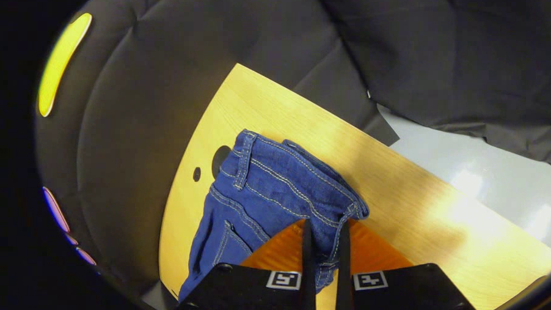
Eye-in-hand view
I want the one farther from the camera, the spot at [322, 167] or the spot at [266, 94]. The spot at [266, 94].
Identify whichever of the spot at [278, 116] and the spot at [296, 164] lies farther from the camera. The spot at [278, 116].
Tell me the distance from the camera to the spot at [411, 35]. 10.4 inches.
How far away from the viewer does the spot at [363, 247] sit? 3.5 inches.
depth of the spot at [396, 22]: 10.0 inches.
